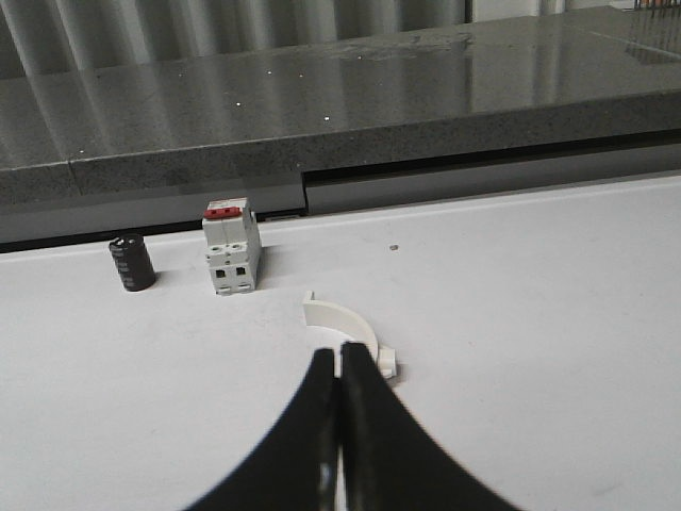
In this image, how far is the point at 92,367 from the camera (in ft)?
1.30

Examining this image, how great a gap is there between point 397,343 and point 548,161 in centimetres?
30.6

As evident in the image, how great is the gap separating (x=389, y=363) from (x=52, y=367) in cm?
25.9

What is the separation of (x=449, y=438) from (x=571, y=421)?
0.07m

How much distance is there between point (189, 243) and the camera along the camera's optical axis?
0.55 meters

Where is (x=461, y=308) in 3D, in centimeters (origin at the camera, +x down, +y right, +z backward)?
(5.1, 9.7, -41.0)

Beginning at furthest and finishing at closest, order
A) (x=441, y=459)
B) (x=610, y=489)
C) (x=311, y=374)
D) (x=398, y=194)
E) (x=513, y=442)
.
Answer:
(x=398, y=194), (x=513, y=442), (x=610, y=489), (x=311, y=374), (x=441, y=459)

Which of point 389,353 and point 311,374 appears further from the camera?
point 389,353

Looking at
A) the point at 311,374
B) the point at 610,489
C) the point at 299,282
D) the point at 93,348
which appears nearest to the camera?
the point at 311,374

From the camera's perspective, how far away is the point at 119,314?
455 millimetres

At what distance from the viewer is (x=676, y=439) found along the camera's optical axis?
288 millimetres

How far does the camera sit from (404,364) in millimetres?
363

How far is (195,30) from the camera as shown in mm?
1036

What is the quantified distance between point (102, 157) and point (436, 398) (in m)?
0.41

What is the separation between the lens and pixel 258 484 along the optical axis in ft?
0.22

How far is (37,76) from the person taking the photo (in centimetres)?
105.2

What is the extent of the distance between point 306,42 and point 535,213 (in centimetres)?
71.3

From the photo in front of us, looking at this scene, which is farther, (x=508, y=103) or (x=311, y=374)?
(x=508, y=103)

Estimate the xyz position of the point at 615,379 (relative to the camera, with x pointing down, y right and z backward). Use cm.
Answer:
(8.5, 17.4, -33.0)

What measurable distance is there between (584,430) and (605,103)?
1.139ft

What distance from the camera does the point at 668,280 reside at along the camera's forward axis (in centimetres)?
41.1

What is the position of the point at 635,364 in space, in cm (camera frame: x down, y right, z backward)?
(7.8, 19.2, -34.0)

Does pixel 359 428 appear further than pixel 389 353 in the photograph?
No
